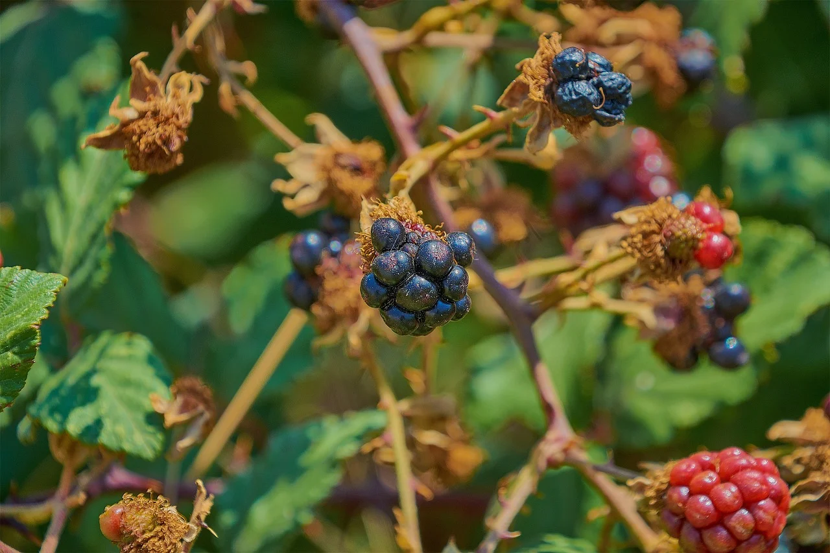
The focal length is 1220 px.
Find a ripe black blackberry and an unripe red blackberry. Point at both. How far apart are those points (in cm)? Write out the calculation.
Ripe black blackberry: pixel (417, 275), depth ~ 16.5 cm
Unripe red blackberry: pixel (725, 502), depth ~ 17.7 cm
Difference in the image plane ~ 5.5 cm
Depth difference = 17.7 - 16.5 = 1.2 cm
Total distance = sqrt(difference in the image plane**2 + depth difference**2) = sqrt(5.5**2 + 1.2**2) = 5.6 cm
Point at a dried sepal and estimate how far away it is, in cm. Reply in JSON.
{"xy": [151, 118], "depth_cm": 18.9}
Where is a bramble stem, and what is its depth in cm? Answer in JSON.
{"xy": [248, 392], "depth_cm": 21.5}
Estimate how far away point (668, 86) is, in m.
0.235
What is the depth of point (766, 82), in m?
0.265
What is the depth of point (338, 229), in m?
0.203
